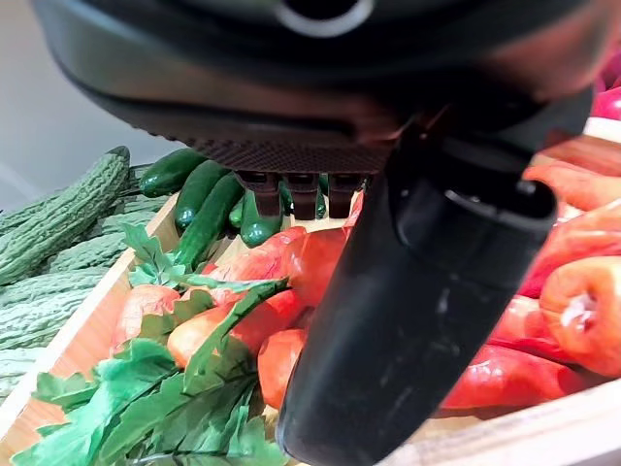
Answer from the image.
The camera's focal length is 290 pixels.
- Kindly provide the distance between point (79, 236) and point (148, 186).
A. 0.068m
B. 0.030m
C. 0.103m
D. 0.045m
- C
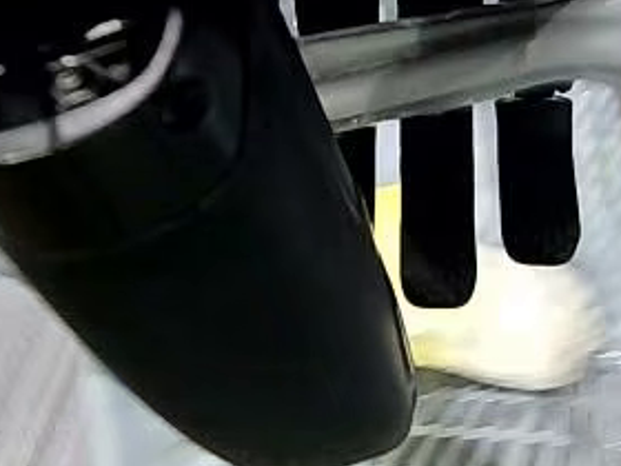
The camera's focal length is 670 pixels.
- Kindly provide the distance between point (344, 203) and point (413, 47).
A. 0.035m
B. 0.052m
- A
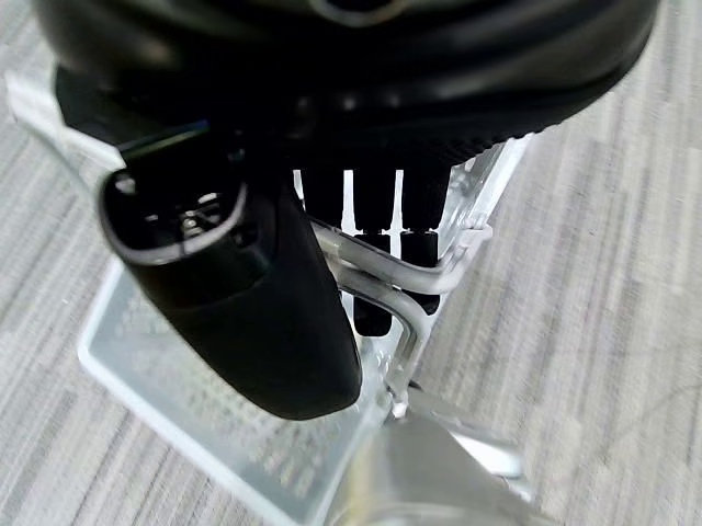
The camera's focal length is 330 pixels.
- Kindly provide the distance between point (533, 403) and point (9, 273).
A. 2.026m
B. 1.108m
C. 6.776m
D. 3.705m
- B
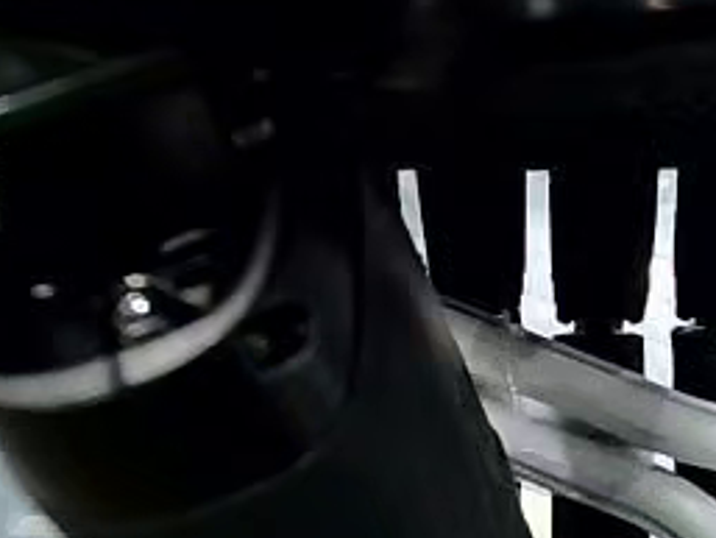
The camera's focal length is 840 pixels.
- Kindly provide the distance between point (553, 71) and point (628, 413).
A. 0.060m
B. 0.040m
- A
